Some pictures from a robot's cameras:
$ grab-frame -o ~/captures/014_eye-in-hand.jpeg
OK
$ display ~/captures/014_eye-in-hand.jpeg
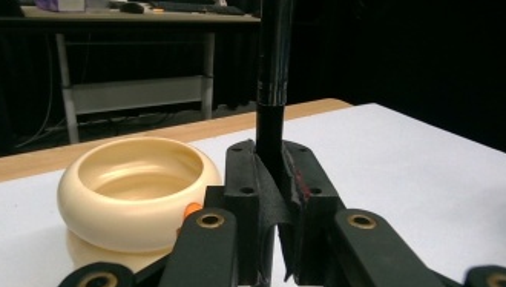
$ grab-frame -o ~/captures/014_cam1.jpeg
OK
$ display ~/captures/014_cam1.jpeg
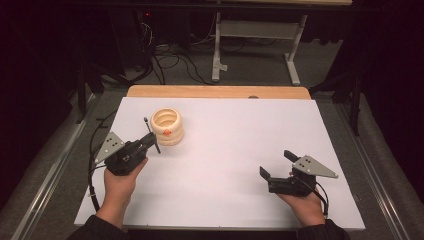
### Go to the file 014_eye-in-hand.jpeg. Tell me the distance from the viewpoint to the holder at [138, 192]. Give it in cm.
25.0 cm.

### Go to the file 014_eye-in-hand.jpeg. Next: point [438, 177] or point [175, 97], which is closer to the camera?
Point [438, 177].

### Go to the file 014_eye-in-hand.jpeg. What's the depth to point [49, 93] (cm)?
149.4 cm.

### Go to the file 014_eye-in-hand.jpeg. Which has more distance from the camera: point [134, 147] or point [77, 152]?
Point [77, 152].

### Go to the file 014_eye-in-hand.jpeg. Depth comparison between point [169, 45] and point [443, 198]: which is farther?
Point [169, 45].

